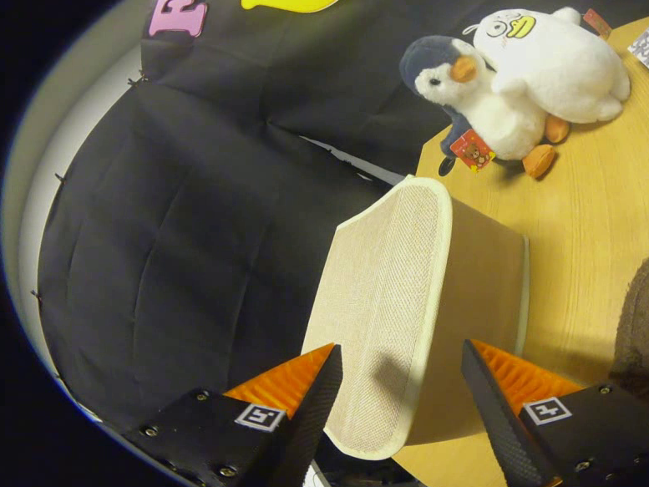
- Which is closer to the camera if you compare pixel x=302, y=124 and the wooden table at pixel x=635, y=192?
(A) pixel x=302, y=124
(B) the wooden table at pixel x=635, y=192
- (B)
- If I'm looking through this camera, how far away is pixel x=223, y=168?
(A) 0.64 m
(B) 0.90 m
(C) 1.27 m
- (B)
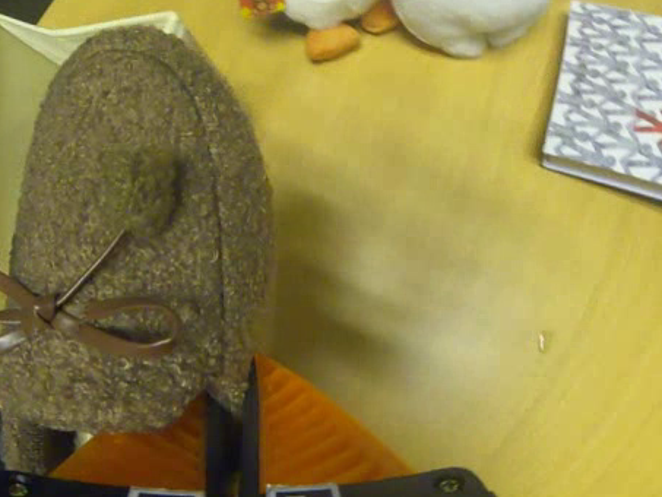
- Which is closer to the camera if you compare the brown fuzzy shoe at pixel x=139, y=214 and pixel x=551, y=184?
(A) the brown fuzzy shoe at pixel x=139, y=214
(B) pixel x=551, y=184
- (A)
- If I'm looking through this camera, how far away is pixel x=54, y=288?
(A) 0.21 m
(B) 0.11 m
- (B)
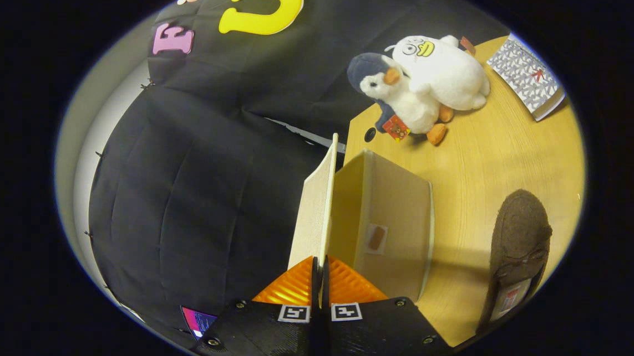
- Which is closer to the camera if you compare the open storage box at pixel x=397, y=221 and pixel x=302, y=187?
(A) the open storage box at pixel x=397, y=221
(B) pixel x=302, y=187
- (A)
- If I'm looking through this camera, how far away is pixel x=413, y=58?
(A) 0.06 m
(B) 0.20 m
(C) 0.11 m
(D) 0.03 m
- (B)
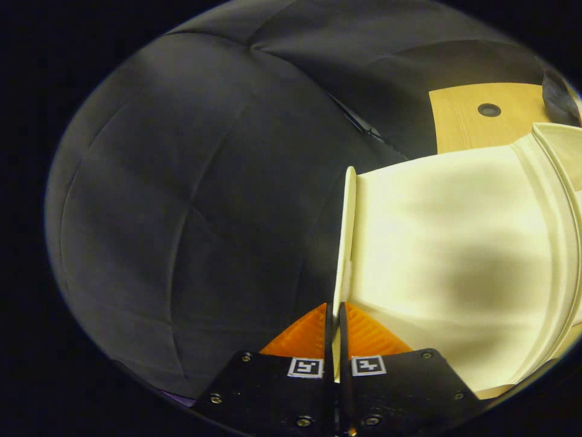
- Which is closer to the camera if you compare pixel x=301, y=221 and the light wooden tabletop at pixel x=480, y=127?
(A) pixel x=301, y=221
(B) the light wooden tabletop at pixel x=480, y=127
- (B)
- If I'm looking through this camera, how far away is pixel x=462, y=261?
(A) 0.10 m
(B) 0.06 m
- (A)
